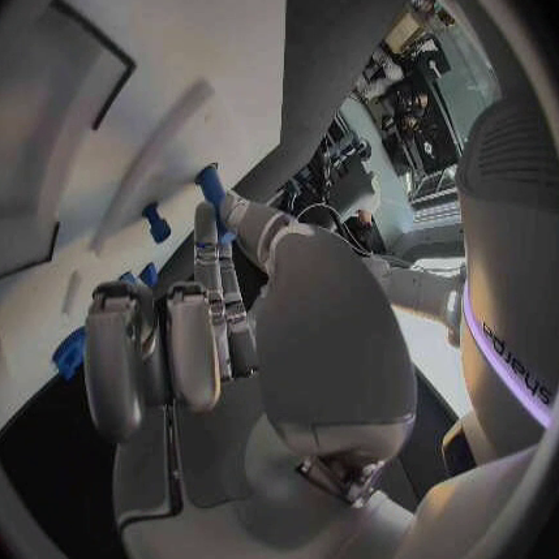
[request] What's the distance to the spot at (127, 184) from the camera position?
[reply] 6.3 cm, roughly.
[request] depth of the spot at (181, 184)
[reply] The camera is 10.9 cm from the spot at (181, 184).
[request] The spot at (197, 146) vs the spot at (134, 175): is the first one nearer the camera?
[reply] no
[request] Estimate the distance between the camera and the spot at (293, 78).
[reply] 10.6 cm from the camera.
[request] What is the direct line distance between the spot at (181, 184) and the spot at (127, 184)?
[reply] Roughly 4.9 cm in a straight line.
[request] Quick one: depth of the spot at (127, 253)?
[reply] Somewhere near 11.0 cm.
